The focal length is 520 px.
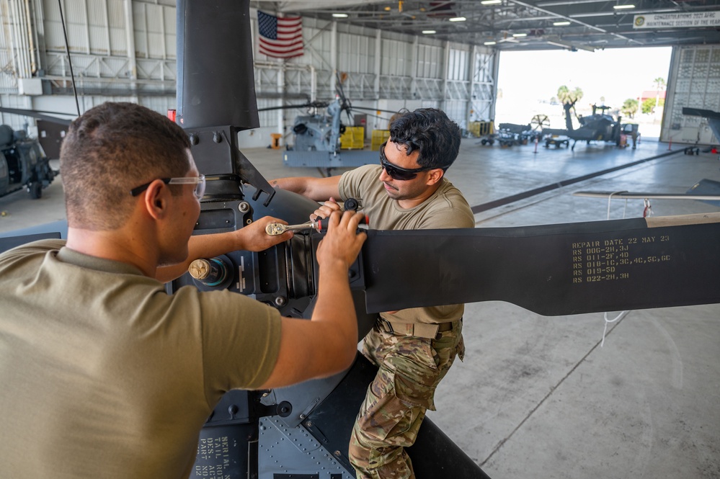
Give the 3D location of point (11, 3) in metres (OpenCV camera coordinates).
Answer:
(-9.71, -6.58, 14.60)

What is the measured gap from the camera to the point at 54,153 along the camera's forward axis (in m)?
16.9

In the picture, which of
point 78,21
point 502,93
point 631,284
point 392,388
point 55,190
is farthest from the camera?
point 502,93

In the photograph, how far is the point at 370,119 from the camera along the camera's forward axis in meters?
26.8

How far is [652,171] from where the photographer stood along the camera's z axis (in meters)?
17.8

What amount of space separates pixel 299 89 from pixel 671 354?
66.5 feet

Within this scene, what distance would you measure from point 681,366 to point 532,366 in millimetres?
1329

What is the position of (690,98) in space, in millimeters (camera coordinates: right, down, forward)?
(17800, -7601, 28219)

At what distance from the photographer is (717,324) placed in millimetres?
5602

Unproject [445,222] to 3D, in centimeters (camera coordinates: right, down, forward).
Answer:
(34, -7, 206)

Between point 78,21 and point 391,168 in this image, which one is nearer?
point 391,168

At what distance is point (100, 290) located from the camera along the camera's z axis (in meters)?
1.06

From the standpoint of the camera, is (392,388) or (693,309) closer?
(392,388)

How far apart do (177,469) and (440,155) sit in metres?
1.55

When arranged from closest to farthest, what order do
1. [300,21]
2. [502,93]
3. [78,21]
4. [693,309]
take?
[693,309] < [78,21] < [300,21] < [502,93]

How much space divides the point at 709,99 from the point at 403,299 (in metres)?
32.6

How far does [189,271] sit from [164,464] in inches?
29.8

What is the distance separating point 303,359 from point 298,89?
2279 centimetres

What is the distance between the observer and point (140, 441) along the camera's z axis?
1062mm

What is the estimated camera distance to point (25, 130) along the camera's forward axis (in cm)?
1221

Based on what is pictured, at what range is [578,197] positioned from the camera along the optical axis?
12805mm

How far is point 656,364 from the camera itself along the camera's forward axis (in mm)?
4688

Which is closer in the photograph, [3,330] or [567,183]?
[3,330]
